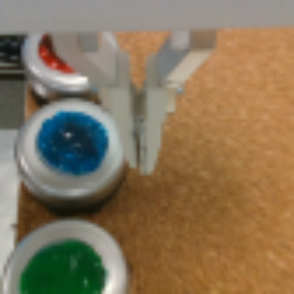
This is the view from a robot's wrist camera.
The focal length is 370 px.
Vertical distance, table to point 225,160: 0 mm.
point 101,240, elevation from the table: 34 mm.
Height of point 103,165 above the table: 36 mm.
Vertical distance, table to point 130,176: 0 mm.
